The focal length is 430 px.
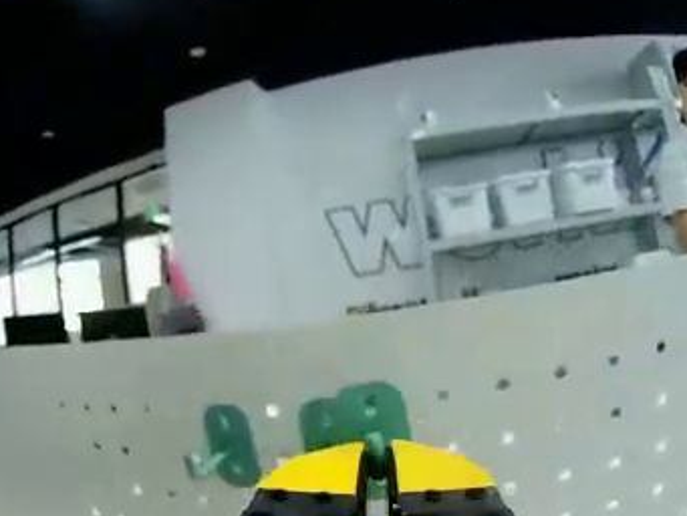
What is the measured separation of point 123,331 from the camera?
3.226 metres

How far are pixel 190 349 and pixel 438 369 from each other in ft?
0.384

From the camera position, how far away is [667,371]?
0.150 meters

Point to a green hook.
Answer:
[373,412]

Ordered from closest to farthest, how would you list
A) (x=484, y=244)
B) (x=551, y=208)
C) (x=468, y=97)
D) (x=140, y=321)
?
(x=551, y=208), (x=484, y=244), (x=468, y=97), (x=140, y=321)

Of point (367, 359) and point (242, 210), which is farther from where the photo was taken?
point (242, 210)

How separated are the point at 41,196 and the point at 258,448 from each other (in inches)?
203.78

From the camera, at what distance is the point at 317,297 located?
110.52 inches

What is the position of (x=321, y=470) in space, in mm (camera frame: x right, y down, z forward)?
(-6, 49, 90)

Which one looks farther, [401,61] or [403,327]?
[401,61]

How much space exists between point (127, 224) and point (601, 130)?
13.267 feet

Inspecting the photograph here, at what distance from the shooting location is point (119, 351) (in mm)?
207

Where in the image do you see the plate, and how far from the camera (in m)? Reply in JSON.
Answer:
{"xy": [611, 412], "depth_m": 0.156}

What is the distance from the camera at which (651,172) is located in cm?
222.6

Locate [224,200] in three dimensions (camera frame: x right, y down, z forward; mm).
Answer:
(-800, -379, 2771)

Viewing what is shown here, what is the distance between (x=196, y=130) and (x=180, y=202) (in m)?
0.534

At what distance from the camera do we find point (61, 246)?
3.945m

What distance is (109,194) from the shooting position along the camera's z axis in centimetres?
384.9

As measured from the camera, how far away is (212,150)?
2.812 meters
